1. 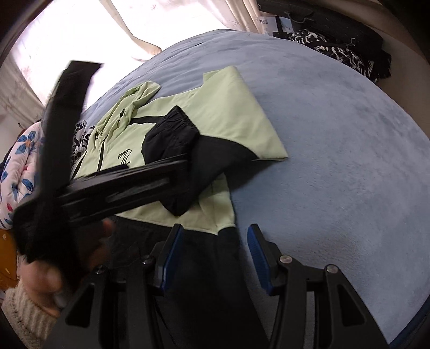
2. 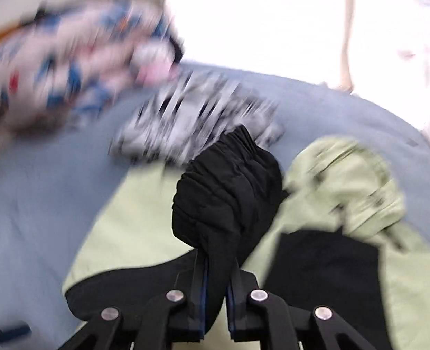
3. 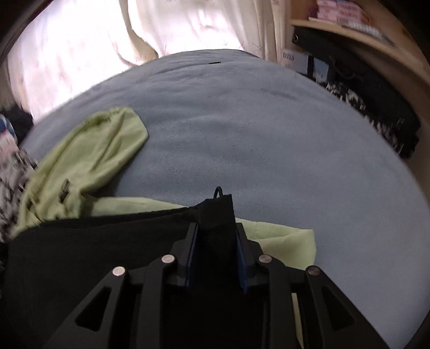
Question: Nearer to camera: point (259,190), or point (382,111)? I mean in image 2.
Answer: point (259,190)

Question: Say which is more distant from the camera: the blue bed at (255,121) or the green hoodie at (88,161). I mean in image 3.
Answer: blue bed

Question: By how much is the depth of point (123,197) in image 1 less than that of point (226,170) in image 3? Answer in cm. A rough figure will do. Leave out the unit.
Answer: 9

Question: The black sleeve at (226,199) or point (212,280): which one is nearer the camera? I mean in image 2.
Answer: point (212,280)

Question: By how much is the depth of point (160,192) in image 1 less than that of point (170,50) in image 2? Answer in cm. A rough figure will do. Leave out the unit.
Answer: 66

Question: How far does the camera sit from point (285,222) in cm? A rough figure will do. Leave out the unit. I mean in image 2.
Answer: 29

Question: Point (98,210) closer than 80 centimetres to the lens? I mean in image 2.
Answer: yep

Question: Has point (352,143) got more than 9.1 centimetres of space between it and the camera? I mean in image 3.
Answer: yep

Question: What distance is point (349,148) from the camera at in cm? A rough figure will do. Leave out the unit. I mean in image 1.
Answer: 14

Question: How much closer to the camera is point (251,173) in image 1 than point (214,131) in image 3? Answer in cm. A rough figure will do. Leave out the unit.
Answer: 5

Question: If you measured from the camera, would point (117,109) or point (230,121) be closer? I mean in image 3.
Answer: point (230,121)

